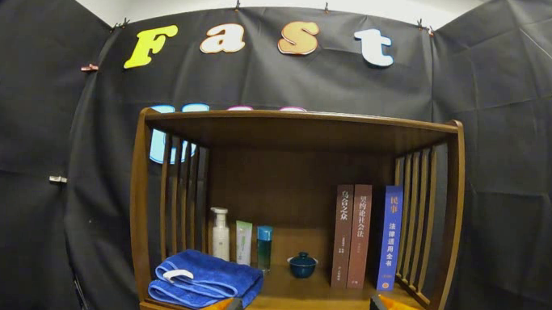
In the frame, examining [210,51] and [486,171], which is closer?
[486,171]

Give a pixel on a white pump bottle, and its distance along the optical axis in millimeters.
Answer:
(219,234), 614 millimeters

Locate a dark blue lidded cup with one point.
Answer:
[301,265]

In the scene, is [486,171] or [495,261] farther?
[486,171]

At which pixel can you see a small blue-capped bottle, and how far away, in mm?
(264, 247), 603 mm

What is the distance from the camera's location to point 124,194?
1.093 metres

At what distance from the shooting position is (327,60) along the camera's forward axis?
1208 millimetres

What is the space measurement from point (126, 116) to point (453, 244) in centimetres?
139.9

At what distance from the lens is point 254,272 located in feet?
1.541

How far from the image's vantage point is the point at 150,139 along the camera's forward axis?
0.453m

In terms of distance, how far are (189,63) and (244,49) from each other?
11.16 inches

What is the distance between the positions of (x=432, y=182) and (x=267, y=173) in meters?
0.439

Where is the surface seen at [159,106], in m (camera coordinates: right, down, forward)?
(-0.565, -0.288, 1.183)

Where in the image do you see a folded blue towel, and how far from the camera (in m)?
(203, 279), 0.410 m

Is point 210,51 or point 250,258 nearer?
point 250,258

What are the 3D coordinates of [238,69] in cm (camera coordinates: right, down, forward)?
(-18.6, -47.4, 121.0)

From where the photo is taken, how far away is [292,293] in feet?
1.554

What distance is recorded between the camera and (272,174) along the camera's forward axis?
2.412ft

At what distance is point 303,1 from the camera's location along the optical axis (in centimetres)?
134.9

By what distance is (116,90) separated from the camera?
1.213 metres

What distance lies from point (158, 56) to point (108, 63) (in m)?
0.365
